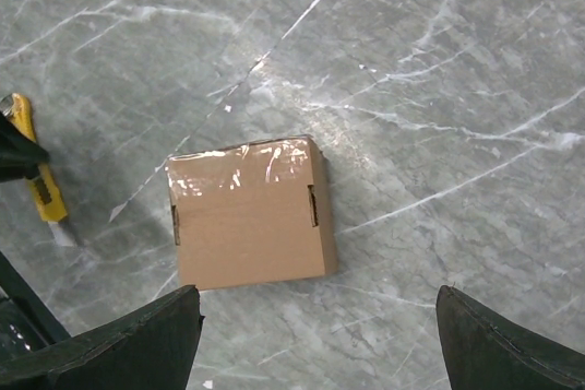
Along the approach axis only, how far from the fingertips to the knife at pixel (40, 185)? 213 millimetres
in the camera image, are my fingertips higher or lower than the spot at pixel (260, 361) higher
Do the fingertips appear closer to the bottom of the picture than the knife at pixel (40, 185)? yes
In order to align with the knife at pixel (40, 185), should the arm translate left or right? left
